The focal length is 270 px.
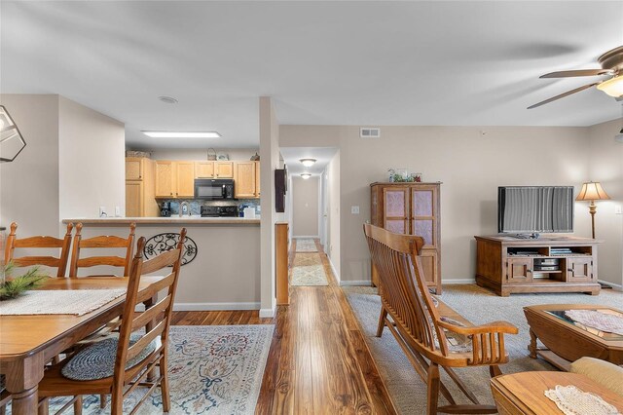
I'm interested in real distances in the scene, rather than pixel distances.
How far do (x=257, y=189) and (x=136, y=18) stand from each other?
3735 millimetres

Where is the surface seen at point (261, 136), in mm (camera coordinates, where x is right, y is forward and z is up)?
(-550, 2963, 774)

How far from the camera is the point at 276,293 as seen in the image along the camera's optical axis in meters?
3.35

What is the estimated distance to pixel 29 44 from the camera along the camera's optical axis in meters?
2.02

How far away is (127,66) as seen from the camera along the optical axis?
235cm

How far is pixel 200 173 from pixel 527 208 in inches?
218

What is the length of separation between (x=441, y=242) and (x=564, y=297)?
63.4 inches

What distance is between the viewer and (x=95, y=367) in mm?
1247

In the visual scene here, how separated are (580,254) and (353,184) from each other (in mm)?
3167

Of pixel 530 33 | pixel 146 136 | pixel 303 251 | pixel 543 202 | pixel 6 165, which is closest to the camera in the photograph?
pixel 530 33

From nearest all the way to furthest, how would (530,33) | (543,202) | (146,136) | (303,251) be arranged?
(530,33), (543,202), (146,136), (303,251)

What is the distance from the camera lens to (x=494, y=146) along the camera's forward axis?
4.21 meters

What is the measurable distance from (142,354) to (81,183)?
9.31 ft

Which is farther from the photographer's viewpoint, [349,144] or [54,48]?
[349,144]

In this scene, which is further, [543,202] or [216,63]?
[543,202]

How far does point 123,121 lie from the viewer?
12.6 ft

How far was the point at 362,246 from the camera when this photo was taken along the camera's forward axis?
13.6ft

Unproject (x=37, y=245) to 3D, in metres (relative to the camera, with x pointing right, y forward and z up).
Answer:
(-1.93, 1.91, -0.26)

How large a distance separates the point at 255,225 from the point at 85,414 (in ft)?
6.48

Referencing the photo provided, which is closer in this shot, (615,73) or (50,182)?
(615,73)

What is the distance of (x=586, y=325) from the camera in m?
1.82

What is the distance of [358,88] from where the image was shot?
281 cm

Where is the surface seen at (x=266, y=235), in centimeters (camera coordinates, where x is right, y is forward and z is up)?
(-50, 298, -31)
